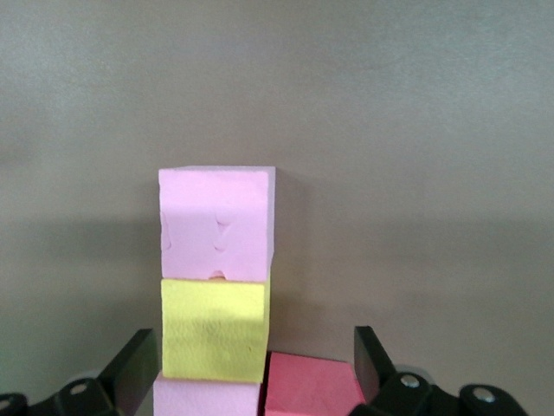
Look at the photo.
<question>Camera's view: is rightward or leftward the way to push the yellow cube at (216, 321) so it ends up touching the pink block at (306, 386)?
(A) leftward
(B) rightward</question>
<answer>(B) rightward</answer>
<question>To line the pink block at (306, 386) up horizontally with the yellow cube at (216, 321) in the image, which way should it not slide, left or right?
(A) right
(B) left</question>
<answer>(A) right</answer>
